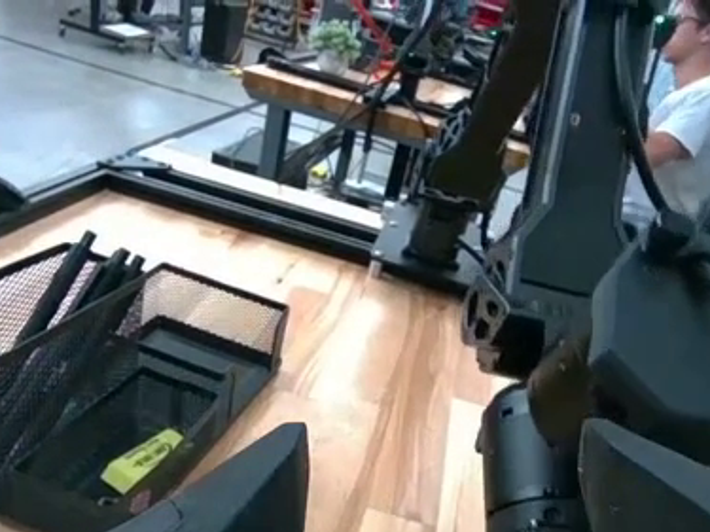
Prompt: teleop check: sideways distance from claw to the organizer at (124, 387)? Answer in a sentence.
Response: In the left-right direction, the organizer at (124, 387) is displaced from the claw by 0.171 m to the left.

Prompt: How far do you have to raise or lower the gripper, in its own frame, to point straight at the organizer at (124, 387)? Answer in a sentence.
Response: In the end effector's frame, the vertical correction needed to align with the organizer at (124, 387) is 0.088 m down.

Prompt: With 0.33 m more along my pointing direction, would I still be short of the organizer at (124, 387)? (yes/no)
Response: no

